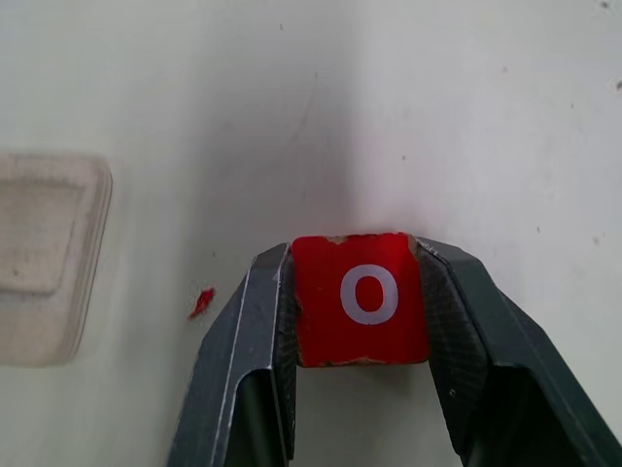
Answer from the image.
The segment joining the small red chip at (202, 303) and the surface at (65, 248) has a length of 41 mm.
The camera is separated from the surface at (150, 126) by 123 mm.
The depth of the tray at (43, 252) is 107 mm.
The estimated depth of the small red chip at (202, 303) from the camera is 109 mm.
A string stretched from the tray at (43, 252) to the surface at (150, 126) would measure 49 mm.
